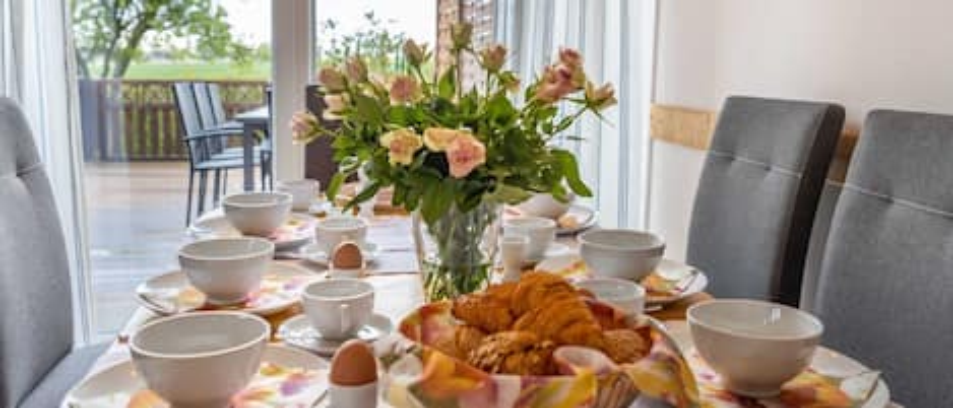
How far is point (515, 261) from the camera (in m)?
1.418
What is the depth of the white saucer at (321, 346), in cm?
108.4
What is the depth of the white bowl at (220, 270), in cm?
119.1
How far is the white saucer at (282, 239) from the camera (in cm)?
171.0
